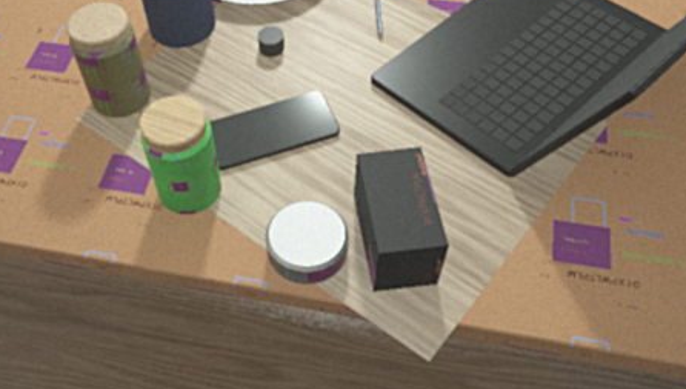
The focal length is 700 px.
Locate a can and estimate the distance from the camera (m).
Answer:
(306, 242), 0.709 m

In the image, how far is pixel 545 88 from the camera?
870 millimetres

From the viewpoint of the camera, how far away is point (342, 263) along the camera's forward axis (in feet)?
2.367

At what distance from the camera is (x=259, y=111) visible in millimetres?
846

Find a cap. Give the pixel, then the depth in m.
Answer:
(271, 42), 0.896 m

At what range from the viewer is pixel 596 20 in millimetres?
941

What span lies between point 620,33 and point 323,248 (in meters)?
0.494

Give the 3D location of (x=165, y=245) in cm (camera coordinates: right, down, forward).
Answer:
(-19.2, 5.4, 74.2)

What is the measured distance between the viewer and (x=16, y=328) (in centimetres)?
165.4

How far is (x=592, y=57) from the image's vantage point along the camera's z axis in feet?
2.958

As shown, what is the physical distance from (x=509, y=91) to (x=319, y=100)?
22.5cm

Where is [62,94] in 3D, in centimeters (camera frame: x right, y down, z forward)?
(-35.7, -12.8, 86.8)

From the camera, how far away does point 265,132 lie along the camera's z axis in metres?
0.827

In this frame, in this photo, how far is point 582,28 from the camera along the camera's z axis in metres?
0.932

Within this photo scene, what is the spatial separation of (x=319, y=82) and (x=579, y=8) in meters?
0.351

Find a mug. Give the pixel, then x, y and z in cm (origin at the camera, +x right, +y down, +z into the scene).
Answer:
[182,8], at (-20.1, -23.2, 87.1)

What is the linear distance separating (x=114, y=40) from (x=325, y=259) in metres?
0.333
